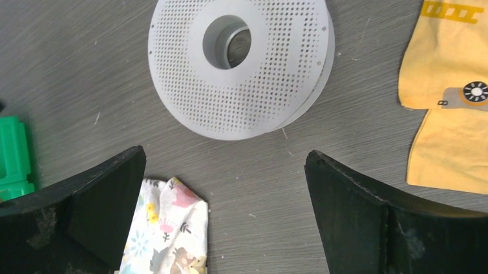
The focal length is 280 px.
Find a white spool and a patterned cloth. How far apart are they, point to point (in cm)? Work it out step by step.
White spool: at (235, 103), depth ≈ 28.0 cm
Patterned cloth: at (167, 243), depth ≈ 36.1 cm
Difference in the image plane ≈ 19.6 cm
Depth difference = 36.1 − 28.0 = 8.1 cm
Total distance = √(difference in the image plane² + depth difference²) = √(19.6² + 8.1²) = 21.2 cm
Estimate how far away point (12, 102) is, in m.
0.561
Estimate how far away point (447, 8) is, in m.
0.235
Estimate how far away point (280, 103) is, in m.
0.262
